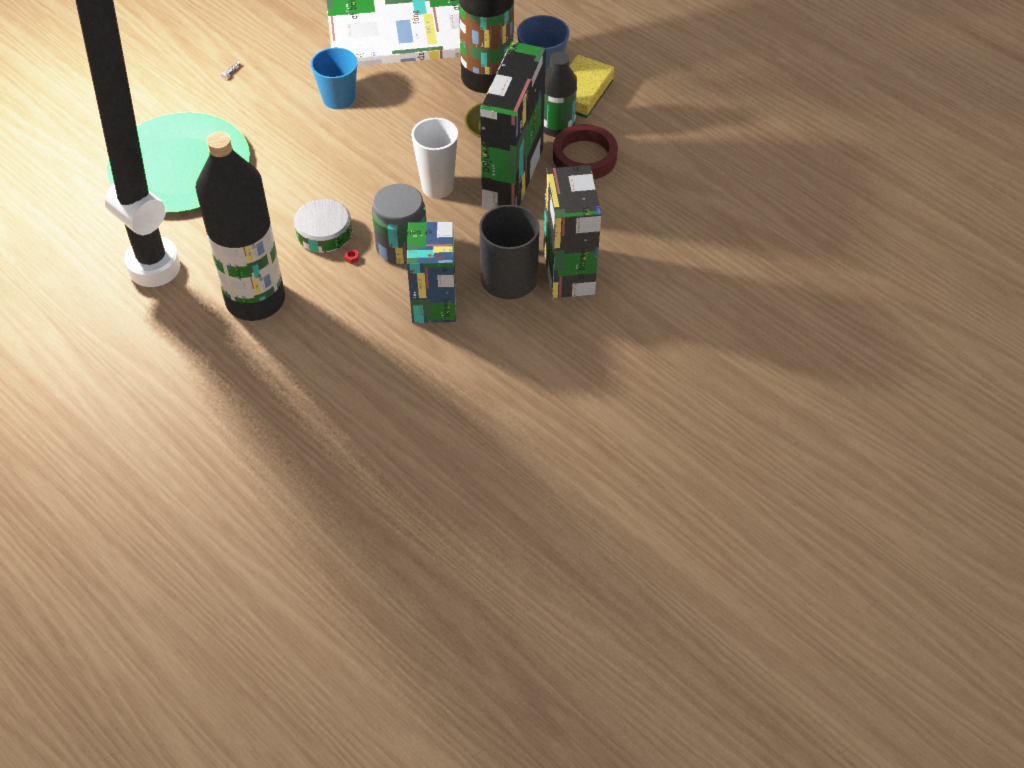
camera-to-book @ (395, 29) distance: 8 feet
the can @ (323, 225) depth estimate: 7 feet
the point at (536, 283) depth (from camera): 7 feet
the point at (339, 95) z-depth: 7 feet
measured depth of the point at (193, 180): 7 feet
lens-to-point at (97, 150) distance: 7 feet
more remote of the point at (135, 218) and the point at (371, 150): the point at (371, 150)
